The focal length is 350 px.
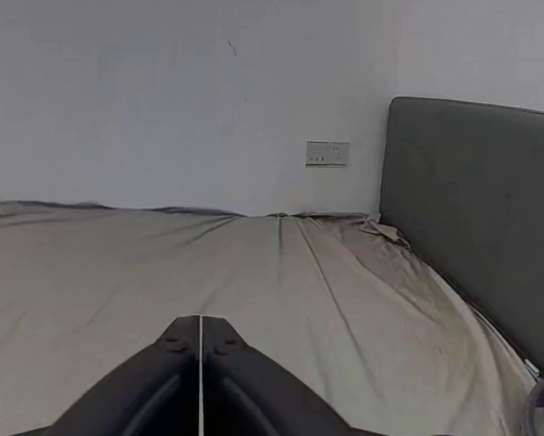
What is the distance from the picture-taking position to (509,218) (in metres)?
0.709

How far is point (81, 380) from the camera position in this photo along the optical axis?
1.688 ft

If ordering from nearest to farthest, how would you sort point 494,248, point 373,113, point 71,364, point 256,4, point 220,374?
point 220,374, point 71,364, point 494,248, point 256,4, point 373,113

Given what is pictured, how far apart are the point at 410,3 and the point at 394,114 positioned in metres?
0.460

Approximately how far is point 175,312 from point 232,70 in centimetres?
87.3

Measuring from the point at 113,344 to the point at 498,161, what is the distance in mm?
936

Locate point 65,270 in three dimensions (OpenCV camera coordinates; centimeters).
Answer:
(-54.6, 15.7, 82.9)

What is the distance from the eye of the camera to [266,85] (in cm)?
123.3

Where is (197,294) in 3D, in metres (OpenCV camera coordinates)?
(-0.175, 0.187, 0.830)

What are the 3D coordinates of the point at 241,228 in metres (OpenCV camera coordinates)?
(-0.106, 0.036, 1.236)

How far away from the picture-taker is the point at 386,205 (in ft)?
4.475

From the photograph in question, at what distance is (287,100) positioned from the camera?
4.150 ft

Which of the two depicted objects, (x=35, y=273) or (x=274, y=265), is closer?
(x=35, y=273)

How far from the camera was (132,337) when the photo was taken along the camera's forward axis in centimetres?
64.8

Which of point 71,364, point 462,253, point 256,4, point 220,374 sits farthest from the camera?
point 256,4

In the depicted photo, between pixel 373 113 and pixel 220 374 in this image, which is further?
pixel 373 113

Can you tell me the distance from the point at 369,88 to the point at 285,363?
106.6 centimetres

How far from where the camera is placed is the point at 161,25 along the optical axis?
42.98 inches

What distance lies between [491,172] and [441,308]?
35.0 cm

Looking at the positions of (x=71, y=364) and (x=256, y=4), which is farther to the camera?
(x=256, y=4)

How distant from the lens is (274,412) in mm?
68

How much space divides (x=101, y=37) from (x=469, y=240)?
1368 millimetres

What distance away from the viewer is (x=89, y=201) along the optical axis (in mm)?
1290
